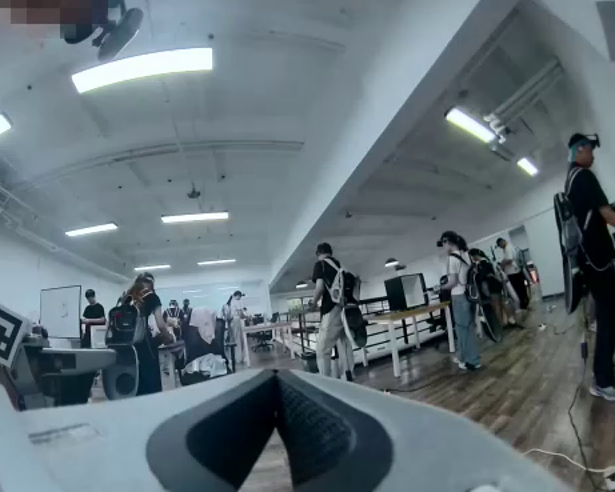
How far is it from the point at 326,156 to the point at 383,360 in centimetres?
315.7

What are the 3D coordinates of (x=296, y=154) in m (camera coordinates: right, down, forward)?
(-0.157, -1.607, 3.403)

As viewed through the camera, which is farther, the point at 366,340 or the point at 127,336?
the point at 366,340

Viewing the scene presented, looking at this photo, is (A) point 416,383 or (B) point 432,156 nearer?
(A) point 416,383

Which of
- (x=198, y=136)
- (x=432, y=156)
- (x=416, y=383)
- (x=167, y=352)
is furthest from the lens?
(x=432, y=156)

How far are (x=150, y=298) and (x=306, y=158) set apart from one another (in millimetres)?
2788

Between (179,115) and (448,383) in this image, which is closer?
(448,383)

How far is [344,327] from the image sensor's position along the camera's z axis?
1969mm

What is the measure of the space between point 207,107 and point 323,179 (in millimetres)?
1812

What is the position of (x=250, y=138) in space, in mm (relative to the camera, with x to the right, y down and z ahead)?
(-839, -1694, 2883)

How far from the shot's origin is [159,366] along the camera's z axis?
1.25 m

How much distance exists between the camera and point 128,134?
206.4 centimetres

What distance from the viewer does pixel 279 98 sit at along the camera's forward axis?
2382 mm

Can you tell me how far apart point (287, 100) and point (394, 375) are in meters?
3.83

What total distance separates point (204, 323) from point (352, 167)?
2345mm

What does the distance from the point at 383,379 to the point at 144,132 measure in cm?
465.5

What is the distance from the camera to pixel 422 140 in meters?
3.35

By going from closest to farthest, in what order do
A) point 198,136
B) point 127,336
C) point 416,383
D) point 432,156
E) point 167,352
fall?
point 127,336
point 167,352
point 416,383
point 198,136
point 432,156

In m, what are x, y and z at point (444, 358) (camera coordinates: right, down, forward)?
(2.050, 1.542, 2.420)

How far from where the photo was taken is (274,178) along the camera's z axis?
4147mm

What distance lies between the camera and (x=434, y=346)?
123.75 inches

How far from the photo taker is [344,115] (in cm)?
194.3

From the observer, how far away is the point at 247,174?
3.84m
